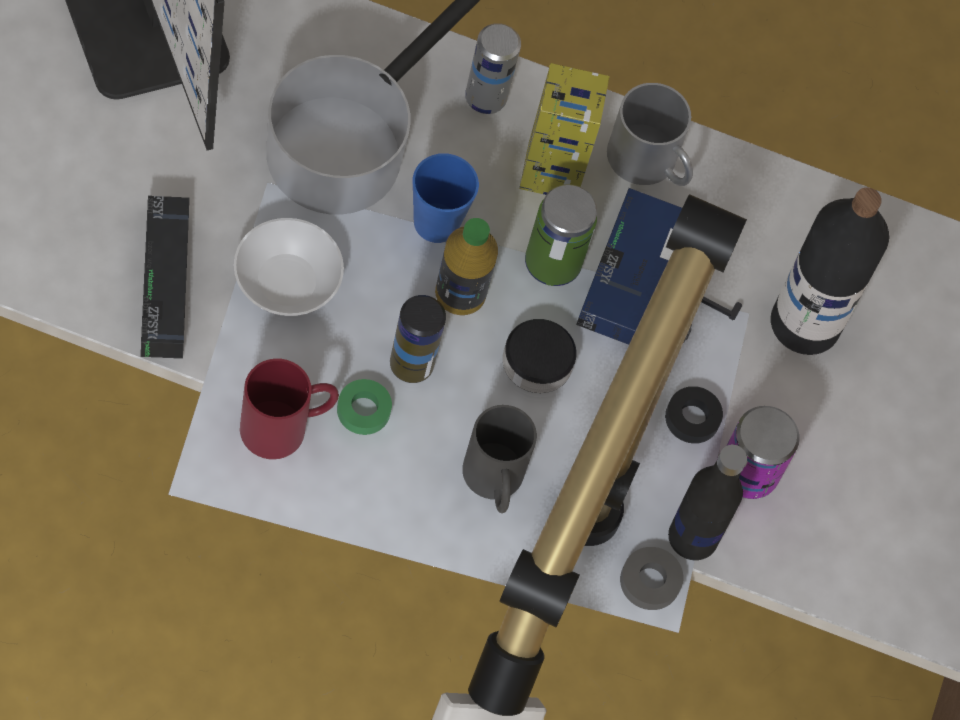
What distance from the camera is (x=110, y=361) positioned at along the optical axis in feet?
13.145

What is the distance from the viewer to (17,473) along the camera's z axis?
3.917 m

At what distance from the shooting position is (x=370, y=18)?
3.571 m

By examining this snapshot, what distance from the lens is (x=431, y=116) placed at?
3.521m

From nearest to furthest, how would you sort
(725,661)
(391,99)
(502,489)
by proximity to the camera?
(502,489) → (391,99) → (725,661)

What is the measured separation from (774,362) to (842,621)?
335mm

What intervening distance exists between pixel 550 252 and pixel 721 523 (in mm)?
395

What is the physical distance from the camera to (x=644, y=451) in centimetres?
335.8

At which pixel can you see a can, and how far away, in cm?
(539, 356), 335.6 cm

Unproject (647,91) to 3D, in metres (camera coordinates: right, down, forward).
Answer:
(0.204, -0.328, 3.476)

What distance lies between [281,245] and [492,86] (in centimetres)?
32.6

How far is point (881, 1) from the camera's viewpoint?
14.541 ft

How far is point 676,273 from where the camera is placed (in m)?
2.858

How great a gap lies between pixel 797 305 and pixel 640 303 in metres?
0.187

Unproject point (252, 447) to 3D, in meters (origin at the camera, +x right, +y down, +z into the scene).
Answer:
(-0.262, 0.101, 3.283)

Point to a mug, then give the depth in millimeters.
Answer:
[499,453], 3329 millimeters

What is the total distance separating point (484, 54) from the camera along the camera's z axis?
3415mm

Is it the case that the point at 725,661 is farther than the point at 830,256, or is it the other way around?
the point at 725,661

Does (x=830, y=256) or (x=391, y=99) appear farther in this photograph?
(x=391, y=99)
